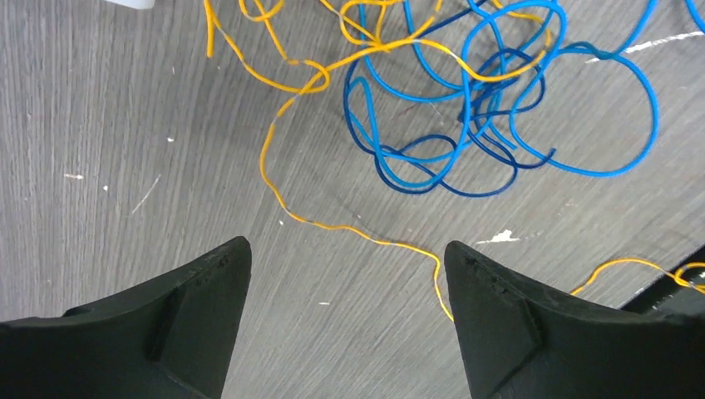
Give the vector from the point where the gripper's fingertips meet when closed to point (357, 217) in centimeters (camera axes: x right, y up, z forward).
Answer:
(0.5, 0.9, 5.6)

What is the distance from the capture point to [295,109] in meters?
0.174

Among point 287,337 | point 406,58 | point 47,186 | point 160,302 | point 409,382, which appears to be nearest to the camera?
point 160,302

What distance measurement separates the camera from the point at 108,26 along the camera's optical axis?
0.521 feet

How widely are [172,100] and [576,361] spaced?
0.187 meters

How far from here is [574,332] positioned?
6.3 cm

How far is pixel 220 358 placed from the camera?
0.381ft

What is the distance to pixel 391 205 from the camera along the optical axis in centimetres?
20.0

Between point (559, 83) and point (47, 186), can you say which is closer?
point (559, 83)

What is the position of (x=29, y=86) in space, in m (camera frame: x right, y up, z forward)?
(-0.159, 0.057, 0.176)

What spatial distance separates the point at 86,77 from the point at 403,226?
178 millimetres

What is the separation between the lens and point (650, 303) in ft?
0.743

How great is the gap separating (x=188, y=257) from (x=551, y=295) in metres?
0.210

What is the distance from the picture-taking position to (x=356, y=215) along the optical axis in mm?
204

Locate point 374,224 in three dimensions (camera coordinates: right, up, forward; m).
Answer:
(0.013, -0.013, 0.207)

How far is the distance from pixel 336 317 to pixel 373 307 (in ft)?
0.095

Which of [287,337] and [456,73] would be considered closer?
[456,73]

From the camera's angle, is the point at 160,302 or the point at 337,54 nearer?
the point at 160,302

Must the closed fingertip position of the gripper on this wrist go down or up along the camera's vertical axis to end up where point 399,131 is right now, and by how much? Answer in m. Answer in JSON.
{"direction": "up", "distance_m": 0.052}

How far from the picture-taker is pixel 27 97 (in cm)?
17.9

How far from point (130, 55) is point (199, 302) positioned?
0.130m

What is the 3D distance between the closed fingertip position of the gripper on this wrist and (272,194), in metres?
0.070

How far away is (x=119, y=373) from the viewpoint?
6.6 cm

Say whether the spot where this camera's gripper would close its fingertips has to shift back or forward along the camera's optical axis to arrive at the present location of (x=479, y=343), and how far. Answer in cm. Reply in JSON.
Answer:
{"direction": "back", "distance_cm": 4.0}

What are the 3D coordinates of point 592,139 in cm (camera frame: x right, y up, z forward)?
(11.6, 3.0, 17.2)

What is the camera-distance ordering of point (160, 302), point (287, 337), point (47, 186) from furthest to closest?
1. point (287, 337)
2. point (47, 186)
3. point (160, 302)

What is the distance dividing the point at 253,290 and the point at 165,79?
0.140 m
